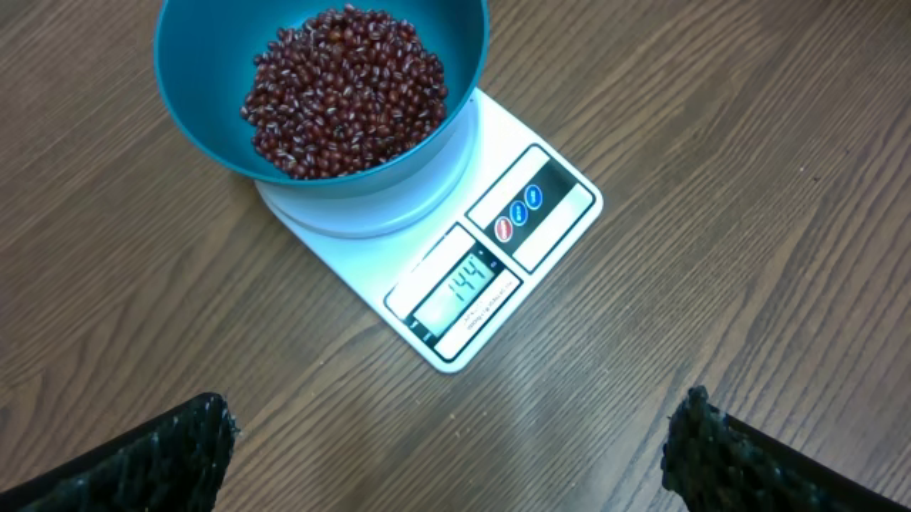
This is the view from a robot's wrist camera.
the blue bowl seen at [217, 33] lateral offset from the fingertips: 136 millimetres left
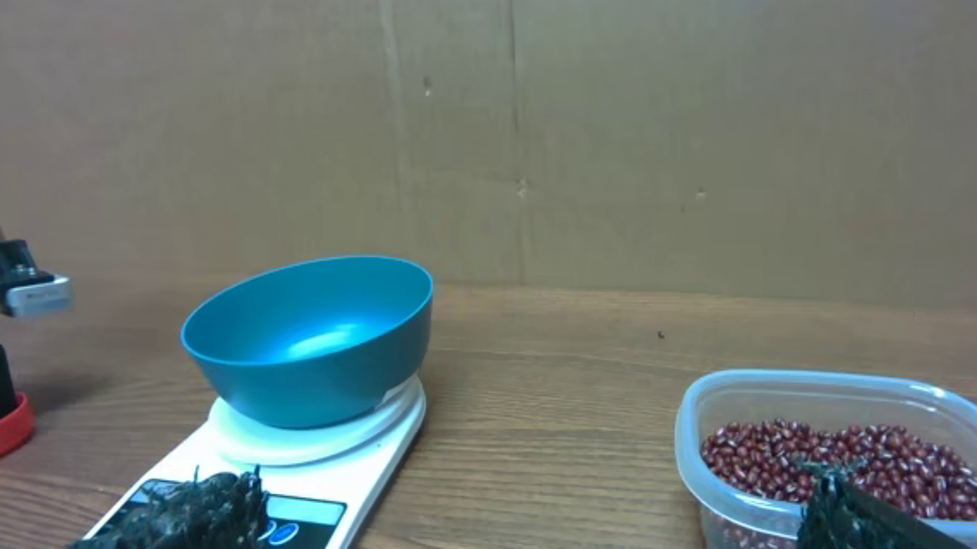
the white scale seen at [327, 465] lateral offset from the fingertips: 134 millimetres left
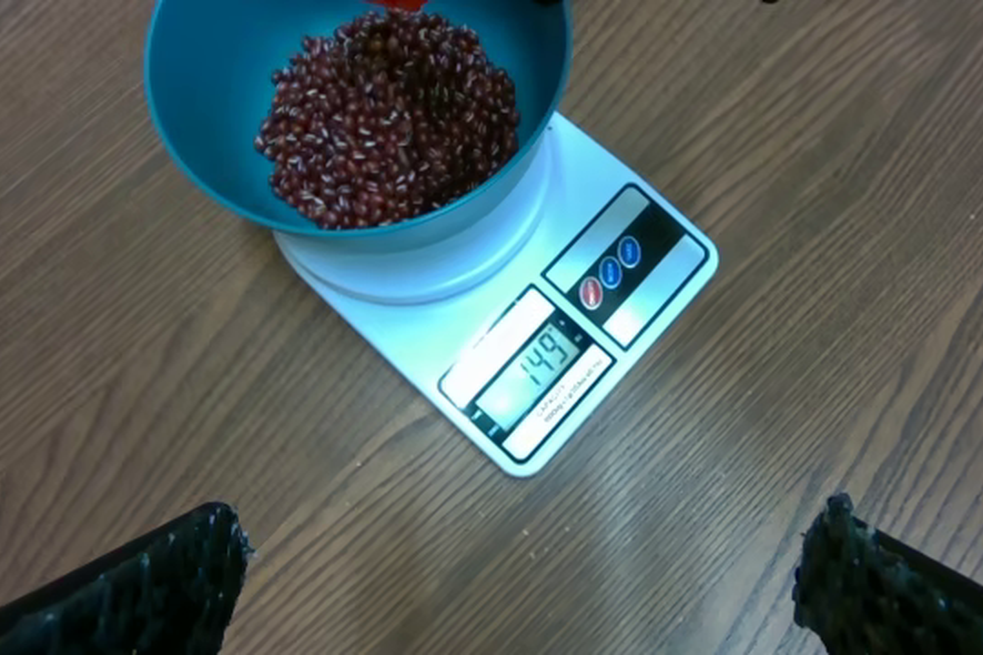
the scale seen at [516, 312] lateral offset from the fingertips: 8 millimetres left
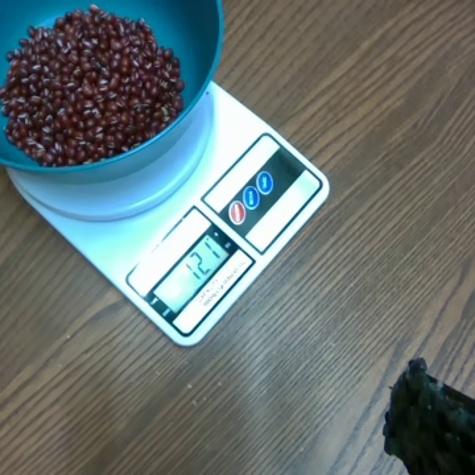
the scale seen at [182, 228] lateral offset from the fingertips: 8 millimetres left
